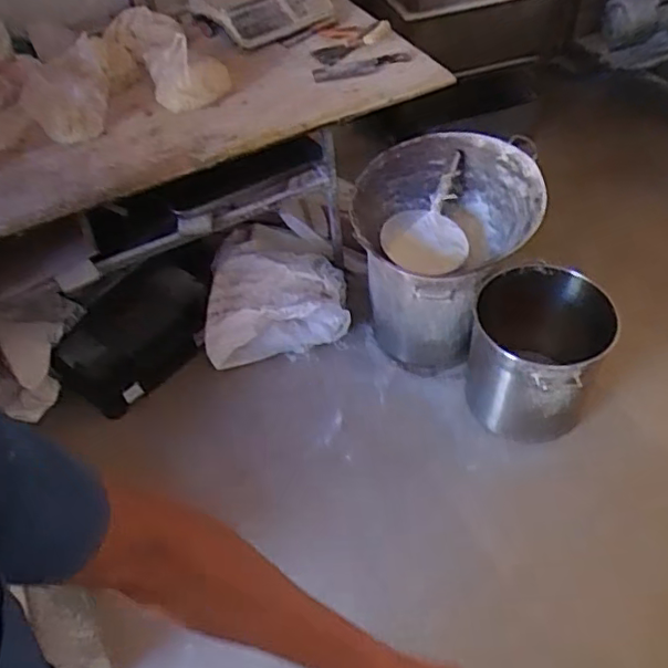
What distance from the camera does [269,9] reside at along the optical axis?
6.304 feet

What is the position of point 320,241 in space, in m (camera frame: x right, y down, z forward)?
(-0.044, -0.294, 2.068)

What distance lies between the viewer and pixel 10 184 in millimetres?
1498

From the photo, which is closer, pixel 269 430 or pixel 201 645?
pixel 201 645

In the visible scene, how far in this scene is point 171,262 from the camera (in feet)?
6.36

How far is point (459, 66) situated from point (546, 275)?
122.7 centimetres

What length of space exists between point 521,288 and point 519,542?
677mm

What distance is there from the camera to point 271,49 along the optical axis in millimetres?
1930

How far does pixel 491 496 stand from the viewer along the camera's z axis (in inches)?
70.77

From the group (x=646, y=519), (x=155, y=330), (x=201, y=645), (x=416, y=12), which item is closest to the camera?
(x=201, y=645)

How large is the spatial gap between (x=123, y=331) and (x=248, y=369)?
373 millimetres

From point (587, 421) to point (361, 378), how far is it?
636 millimetres

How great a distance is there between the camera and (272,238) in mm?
1940

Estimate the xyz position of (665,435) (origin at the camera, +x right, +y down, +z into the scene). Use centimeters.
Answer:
(89.6, 27.4, 175.7)

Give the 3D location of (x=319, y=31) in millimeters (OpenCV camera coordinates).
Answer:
(-43, -872, 1871)

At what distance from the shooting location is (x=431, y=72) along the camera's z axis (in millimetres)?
1700

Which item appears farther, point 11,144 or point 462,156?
point 462,156

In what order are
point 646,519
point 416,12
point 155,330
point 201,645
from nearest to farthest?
1. point 201,645
2. point 646,519
3. point 155,330
4. point 416,12

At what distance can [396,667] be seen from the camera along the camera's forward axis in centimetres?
59.5

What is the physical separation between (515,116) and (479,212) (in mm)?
945

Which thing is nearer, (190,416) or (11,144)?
(11,144)

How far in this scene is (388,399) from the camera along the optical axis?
1.90 meters

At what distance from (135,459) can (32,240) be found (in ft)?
2.26
